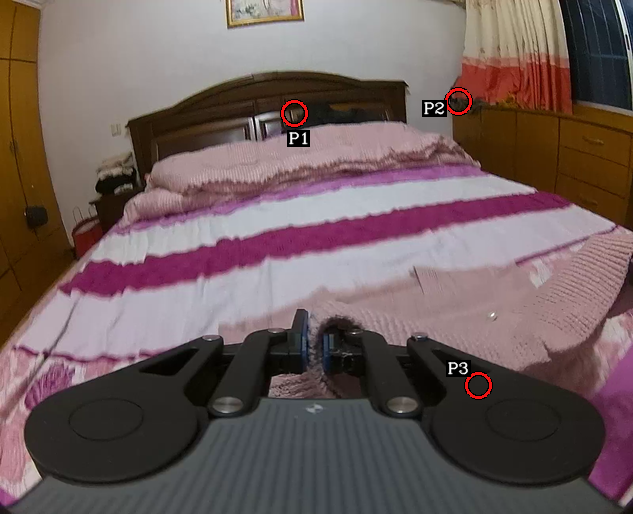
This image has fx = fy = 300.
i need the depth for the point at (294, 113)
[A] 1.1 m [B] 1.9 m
B
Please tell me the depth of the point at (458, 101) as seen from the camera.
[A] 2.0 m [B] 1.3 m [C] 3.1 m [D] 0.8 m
A
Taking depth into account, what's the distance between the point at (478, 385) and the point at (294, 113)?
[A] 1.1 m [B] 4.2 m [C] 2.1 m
C
